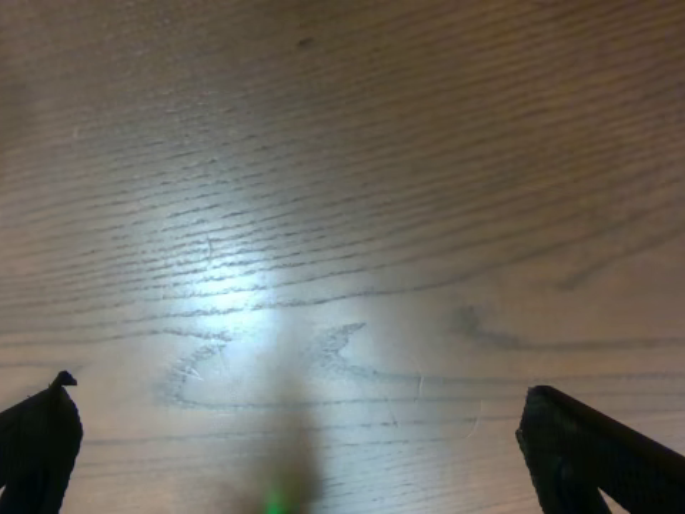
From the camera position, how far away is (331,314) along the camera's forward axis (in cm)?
24.4

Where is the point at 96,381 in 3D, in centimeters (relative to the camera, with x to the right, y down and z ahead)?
(-14.3, 7.3, 25.6)

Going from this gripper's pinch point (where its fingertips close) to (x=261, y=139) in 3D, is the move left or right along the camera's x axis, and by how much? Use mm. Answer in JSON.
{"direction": "left", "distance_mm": 26}

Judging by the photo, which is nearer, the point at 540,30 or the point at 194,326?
the point at 540,30

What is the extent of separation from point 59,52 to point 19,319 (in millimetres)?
144

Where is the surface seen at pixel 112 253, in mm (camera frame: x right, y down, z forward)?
(-115, -2, 220)

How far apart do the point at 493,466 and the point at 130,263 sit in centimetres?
25.2

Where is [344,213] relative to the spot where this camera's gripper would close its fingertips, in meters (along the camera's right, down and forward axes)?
(0.010, -0.055, 0.124)

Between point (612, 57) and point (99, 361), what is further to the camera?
point (99, 361)

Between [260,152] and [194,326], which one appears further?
[194,326]

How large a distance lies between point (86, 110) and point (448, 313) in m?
0.198

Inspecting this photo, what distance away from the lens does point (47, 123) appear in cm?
19.0

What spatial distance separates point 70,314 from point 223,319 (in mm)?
83

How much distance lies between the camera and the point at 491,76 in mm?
195

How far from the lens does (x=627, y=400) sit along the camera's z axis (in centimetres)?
28.2

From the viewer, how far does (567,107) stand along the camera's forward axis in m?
0.203

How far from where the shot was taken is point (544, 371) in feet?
0.885

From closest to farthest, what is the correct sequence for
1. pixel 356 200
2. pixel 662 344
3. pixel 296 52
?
pixel 296 52
pixel 356 200
pixel 662 344

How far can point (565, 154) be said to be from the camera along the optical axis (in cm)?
21.2

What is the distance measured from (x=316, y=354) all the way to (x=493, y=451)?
0.134 metres

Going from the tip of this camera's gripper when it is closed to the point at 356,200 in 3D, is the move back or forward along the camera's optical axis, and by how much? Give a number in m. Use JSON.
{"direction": "forward", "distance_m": 0.122}

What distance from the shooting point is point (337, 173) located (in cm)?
20.9

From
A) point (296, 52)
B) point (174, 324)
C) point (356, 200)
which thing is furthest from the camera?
point (174, 324)

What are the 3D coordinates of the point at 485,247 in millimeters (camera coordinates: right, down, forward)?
(68, -4, 231)

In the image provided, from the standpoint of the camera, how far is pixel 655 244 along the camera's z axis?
9.29 inches

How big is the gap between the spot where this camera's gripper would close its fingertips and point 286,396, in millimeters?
182

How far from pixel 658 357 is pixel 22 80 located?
1.126 feet
